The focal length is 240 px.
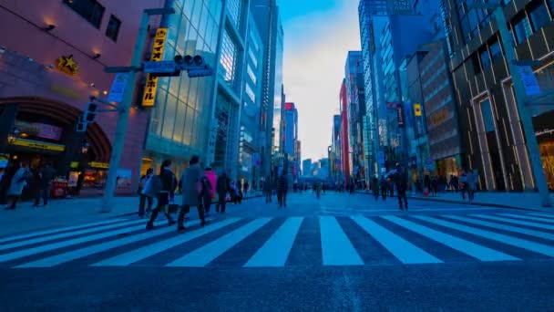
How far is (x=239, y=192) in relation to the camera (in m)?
18.1

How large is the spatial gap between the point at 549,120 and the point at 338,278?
85.9 ft

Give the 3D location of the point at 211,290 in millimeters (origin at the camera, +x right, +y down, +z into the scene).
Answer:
(-635, 1311, 2373)

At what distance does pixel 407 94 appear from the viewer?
43844 mm

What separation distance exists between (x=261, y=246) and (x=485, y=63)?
32.6m

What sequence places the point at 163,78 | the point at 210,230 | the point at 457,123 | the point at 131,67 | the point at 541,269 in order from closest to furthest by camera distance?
the point at 541,269, the point at 210,230, the point at 131,67, the point at 163,78, the point at 457,123

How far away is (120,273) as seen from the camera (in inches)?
115

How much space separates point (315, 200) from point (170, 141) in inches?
585

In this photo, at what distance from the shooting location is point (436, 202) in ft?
49.9

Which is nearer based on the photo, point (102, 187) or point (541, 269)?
point (541, 269)

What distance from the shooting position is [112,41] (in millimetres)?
17109

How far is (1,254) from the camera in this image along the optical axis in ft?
12.9

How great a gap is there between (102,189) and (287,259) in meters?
19.1

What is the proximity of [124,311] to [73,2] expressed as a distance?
785 inches

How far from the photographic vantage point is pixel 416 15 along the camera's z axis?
2016 inches

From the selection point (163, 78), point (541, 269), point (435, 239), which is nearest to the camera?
point (541, 269)

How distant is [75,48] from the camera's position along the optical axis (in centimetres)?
1475

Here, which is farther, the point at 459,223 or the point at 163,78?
the point at 163,78

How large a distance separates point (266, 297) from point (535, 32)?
28988 millimetres

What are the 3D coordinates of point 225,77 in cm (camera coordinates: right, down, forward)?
(-831, -1272, 3925)

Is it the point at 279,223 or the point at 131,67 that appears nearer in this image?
the point at 279,223

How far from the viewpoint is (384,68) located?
5684 centimetres

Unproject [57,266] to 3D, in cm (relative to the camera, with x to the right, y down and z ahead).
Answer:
(-292, 148, 324)
